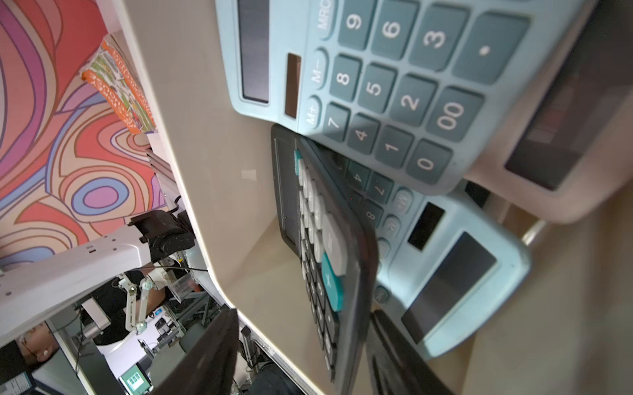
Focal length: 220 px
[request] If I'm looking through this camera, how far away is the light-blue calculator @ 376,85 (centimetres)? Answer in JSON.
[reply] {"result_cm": 10.5}
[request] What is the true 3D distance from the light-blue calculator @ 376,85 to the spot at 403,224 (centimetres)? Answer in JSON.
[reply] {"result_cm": 8.4}
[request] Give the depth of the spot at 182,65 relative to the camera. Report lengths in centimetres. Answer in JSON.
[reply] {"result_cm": 12.4}
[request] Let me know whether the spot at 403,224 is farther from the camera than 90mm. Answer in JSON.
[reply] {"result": true}
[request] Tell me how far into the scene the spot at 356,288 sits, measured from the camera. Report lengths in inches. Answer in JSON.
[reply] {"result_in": 3.0}
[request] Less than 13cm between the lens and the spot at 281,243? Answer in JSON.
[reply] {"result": false}
